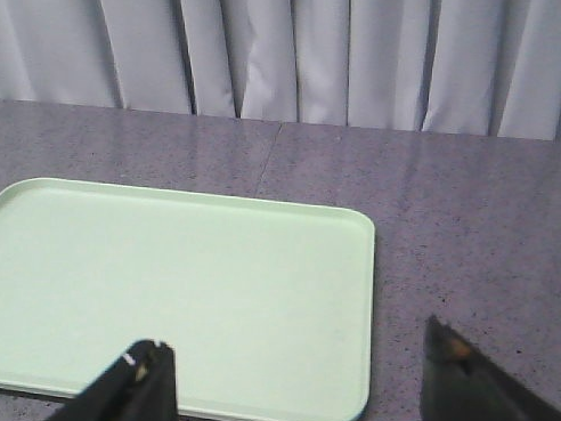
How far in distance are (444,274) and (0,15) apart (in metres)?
0.687

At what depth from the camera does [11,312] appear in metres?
0.440

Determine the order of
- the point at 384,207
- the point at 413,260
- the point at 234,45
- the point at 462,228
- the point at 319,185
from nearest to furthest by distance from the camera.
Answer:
the point at 413,260 → the point at 462,228 → the point at 384,207 → the point at 319,185 → the point at 234,45

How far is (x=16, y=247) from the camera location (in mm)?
516

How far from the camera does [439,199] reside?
23.48 inches

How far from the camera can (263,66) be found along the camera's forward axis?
0.755 metres

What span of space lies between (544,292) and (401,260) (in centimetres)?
11.9

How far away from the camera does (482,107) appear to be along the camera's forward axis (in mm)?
719

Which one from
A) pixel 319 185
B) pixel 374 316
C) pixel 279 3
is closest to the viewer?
pixel 374 316

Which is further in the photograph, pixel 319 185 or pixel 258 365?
pixel 319 185

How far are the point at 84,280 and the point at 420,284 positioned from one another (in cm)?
28.2

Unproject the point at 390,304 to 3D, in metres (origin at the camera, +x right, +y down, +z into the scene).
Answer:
(0.089, 0.076, 0.448)

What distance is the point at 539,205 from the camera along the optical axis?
582mm

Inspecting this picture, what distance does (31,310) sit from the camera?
0.440 metres

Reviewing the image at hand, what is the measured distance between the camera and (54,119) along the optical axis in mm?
793

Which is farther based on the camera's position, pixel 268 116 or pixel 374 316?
pixel 268 116

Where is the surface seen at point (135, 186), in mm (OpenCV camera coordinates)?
(-153, -25, 593)

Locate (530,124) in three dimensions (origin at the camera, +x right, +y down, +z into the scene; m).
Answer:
(0.322, -0.110, 0.718)

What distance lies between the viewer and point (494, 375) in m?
0.091

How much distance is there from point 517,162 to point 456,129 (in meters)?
0.100

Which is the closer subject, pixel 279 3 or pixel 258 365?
pixel 258 365

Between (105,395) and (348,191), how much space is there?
535mm

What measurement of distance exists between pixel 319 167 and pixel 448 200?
155 mm
